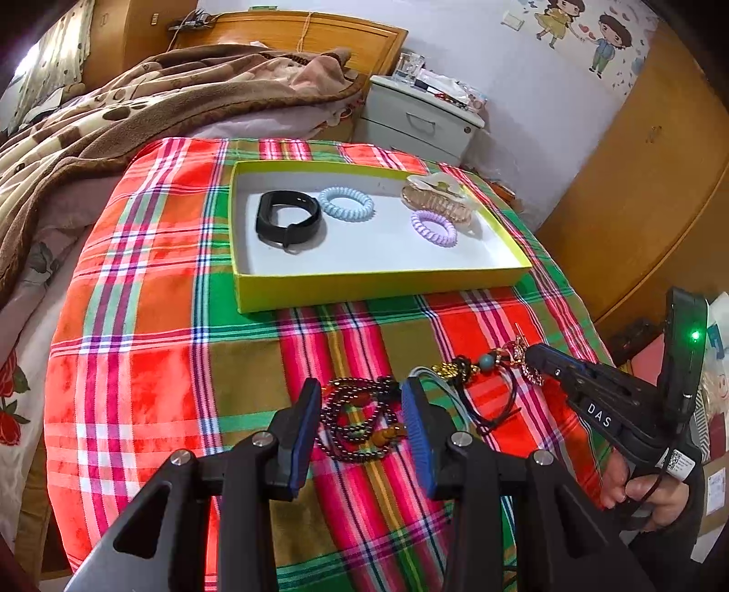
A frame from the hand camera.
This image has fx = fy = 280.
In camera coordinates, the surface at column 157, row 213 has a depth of 7.4 in.
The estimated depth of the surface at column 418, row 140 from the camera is 31.8 in.
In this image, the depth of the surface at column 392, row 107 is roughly 29.1 in.
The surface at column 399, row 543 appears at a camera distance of 4.4 in.
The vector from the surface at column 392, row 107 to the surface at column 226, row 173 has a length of 30.2 in.
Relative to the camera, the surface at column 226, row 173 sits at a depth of 9.6 in.
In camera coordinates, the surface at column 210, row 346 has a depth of 5.7 in.
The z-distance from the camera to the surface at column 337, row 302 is 7.4 in.
